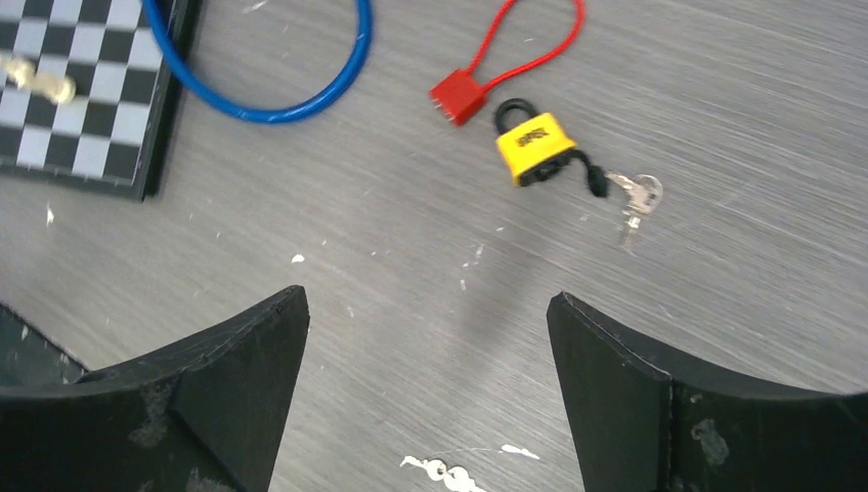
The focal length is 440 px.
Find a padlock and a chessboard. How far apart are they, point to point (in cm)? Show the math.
Padlock: at (537, 149), depth ≈ 31.4 cm
Chessboard: at (88, 144), depth ≈ 41.1 cm
Offset in the image plane ≈ 40.0 cm
Depth offset = 41.1 − 31.4 = 9.7 cm
Distance = √(offset in the image plane² + depth offset²) = √(40.0² + 9.7²) = 41.2 cm
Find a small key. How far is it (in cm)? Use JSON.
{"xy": [643, 189], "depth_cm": 32.0}
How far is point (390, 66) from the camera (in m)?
0.375
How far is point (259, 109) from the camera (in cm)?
39.9
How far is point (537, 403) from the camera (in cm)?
32.6
